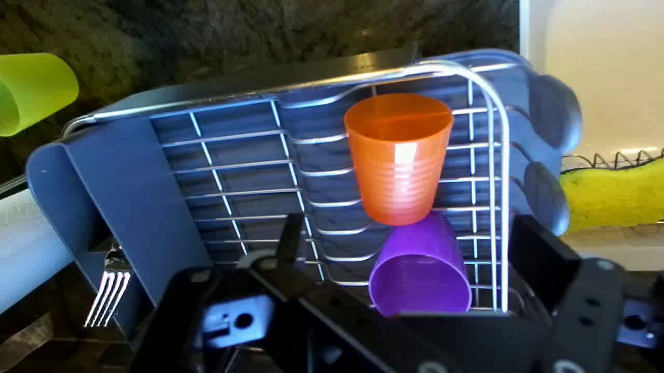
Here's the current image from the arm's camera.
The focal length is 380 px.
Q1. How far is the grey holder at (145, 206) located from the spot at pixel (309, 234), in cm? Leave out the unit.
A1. 15.7

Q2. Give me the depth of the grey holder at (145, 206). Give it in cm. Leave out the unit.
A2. 34.9

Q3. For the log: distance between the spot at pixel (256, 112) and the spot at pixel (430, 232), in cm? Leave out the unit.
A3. 18.6

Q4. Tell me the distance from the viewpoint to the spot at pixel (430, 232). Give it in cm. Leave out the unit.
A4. 30.5

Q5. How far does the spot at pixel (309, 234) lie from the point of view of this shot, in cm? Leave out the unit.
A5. 39.2

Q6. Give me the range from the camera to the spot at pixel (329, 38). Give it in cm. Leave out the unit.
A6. 34.6

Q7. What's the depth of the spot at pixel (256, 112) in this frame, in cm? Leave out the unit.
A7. 34.6

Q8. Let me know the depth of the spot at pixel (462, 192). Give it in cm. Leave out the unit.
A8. 33.8

